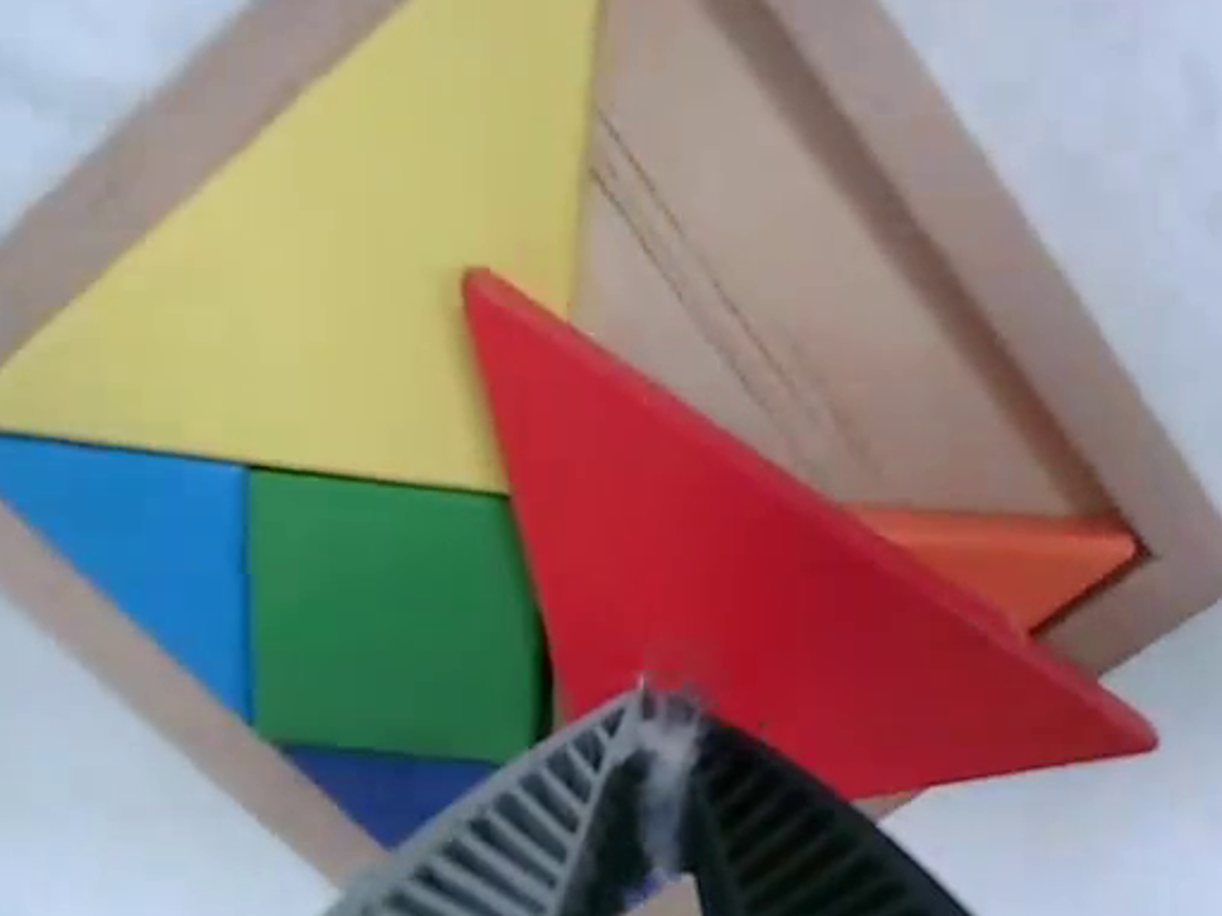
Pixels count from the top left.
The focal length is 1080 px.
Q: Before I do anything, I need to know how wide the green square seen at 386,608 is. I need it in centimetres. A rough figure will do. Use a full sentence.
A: A grasp on the green square seen at 386,608 requires a jaw opening of about 3 cm.
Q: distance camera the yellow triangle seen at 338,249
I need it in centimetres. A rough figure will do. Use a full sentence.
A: The distance between the lens and the yellow triangle seen at 338,249 is 12 cm.
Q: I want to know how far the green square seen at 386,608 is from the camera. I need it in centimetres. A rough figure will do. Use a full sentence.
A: The distance from the camera to the green square seen at 386,608 is 13 cm.
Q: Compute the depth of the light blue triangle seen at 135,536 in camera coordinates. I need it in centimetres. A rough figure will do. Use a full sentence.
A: The camera sees the light blue triangle seen at 135,536 at a depth of 13 cm.
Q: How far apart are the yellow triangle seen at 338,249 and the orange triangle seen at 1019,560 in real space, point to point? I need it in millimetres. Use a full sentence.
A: In the real scene, the yellow triangle seen at 338,249 and the orange triangle seen at 1019,560 are separated by 87 mm, point to point.
